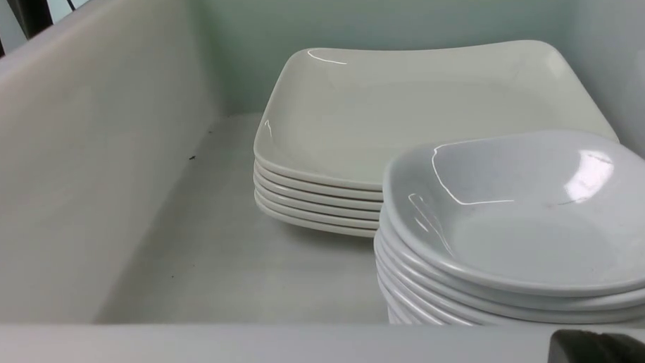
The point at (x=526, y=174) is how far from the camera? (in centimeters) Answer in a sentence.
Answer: The range from the camera to the point at (x=526, y=174) is 30.8 cm.
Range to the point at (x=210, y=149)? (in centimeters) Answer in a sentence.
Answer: The point at (x=210, y=149) has a depth from the camera of 56.0 cm.
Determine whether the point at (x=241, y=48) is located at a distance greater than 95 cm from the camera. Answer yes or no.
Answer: No.
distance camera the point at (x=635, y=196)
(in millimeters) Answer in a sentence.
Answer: The point at (x=635, y=196) appears at a camera distance of 282 mm.
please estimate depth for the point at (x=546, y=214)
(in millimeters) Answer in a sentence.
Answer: In camera coordinates, the point at (x=546, y=214) has a depth of 296 mm.
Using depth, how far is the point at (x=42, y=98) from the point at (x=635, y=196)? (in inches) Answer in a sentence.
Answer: Going straight from the point at (x=42, y=98) to the point at (x=635, y=196) covers 11.8 in.
